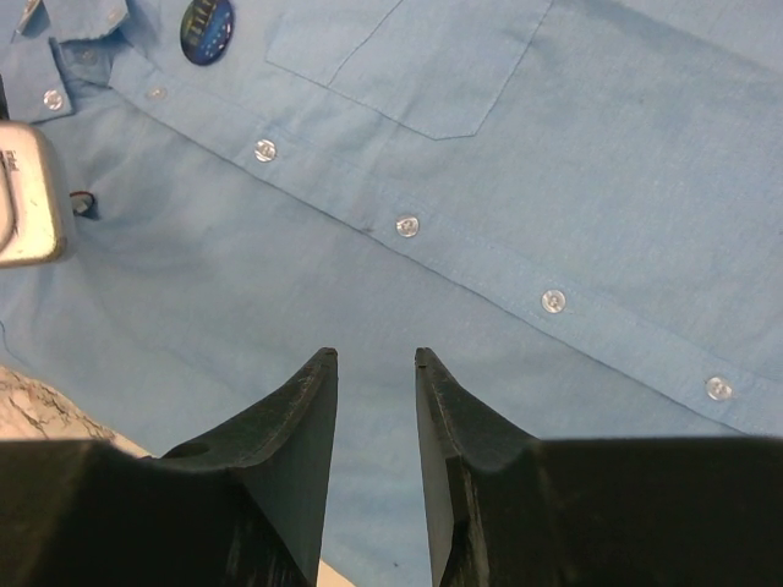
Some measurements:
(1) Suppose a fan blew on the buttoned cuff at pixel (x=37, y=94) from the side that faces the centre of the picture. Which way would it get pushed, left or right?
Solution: Left.
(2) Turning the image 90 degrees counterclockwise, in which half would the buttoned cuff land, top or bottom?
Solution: Bottom.
